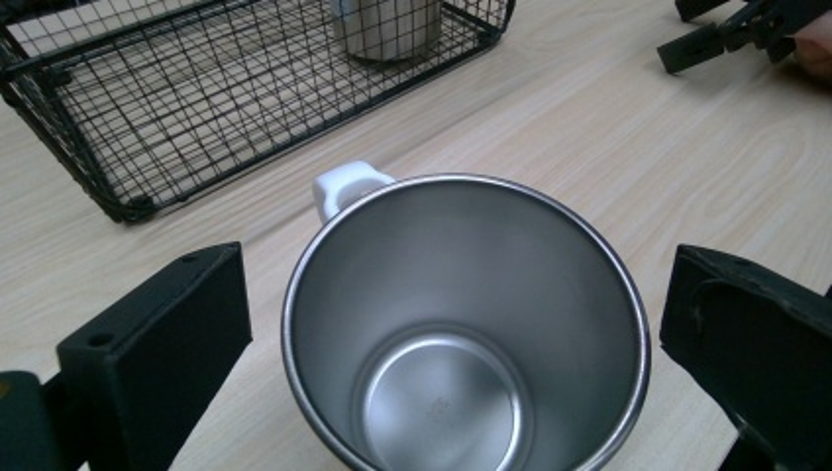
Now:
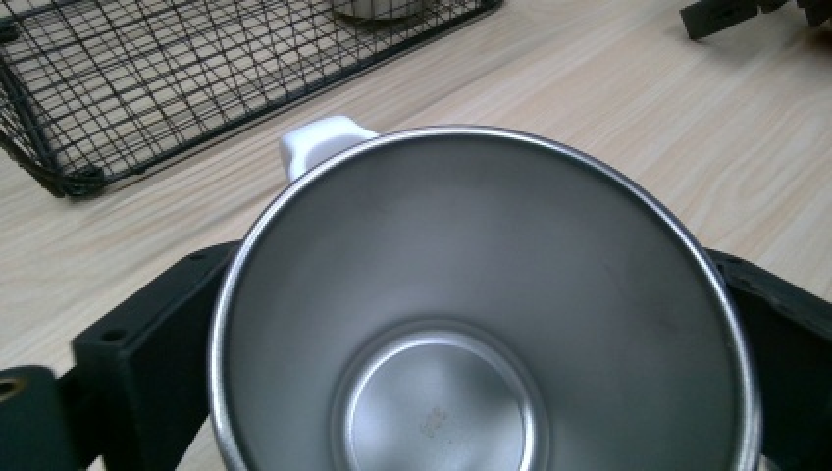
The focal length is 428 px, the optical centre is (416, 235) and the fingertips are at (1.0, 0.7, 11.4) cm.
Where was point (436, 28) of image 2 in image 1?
[438, 67]
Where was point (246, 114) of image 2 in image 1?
[273, 148]
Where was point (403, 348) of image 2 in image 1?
[412, 347]
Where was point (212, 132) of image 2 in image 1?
[244, 164]
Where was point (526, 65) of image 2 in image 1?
[519, 99]
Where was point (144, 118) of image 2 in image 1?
[186, 151]
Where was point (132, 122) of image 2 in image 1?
[176, 156]
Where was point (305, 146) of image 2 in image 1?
[334, 187]
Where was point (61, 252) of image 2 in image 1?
[120, 269]
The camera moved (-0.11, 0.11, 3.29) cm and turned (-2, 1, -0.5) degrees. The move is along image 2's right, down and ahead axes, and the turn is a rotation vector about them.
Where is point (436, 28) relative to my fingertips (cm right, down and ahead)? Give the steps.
Match in image 1: (438, 67)
Lens distortion: small
Corrected for the turn = (438, 67) rotated by (2, -1, 0.5) degrees = (432, 50)
Parallax in y = 50 − 28 = 22 px
Pixels from centre = 50 − 235 = -185 px
Depth = (focal length × move down − pixels from centre × move ahead) ÷ parallax = (428 × 0.11 − (-185) × 3.29) ÷ 22 = (47.08 − (-608.65)) ÷ 22 = 655.73 ÷ 22 = 29.8 cm
Right of the camera ≈ 1.4 cm
Down from the camera ≈ -14.6 cm
Offset = (right, down, depth) − fingertips = (1.4, -14.6, 29.8) − (1.0, 0.7, 11.4) = (0.4, -15.3, 18.4) cm
If I closed now, would that point be between the fingertips? no
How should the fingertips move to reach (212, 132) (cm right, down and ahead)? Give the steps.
Match in image 1: (244, 164)
Lens distortion: small
Corrected for the turn = (244, 164) rotated by (2, -1, 0.5) degrees = (235, 146)
Parallax in x = 235 − 212 = 23 px
Pixels from centre = 235 − 416 = -181 px
Depth = (focal length × move right − pixels from centre × move ahead) ÷ parallax = (428 × (-0.11) − (-181) × 3.29) ÷ 23 = (-47.08 − (-595.49)) ÷ 23 = 548.41 ÷ 23 = 23.8 cm
Right of the camera = (x − centre x) × depth ÷ focal length = (212 − 416) × 23.8 ÷ 428 = -11.3 cm
Down from the camera = (y − centre y) × depth ÷ focal length = (132 − 235) × 23.8 ÷ 428 = -5.7 cm
Offset = (right, down, depth) − fingertips = (-11.3, -5.7, 23.8) − (1.0, 0.7, 11.4) = (-12.3, -6.4, 12.4) cm
If I closed now, would that point be between the fingertips? no
